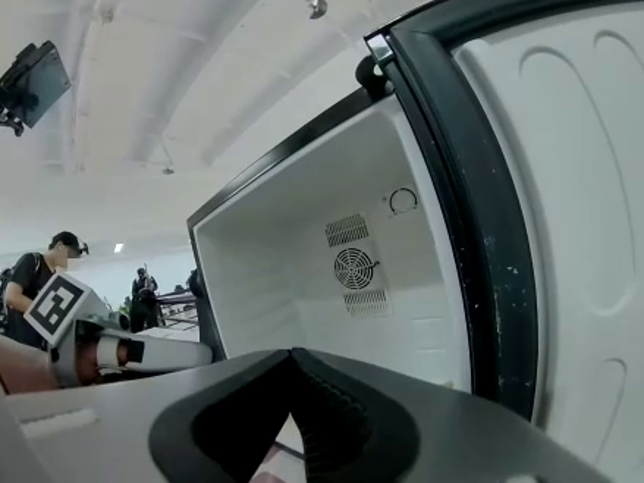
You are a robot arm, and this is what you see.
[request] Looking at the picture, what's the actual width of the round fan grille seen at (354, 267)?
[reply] 7.8 centimeters
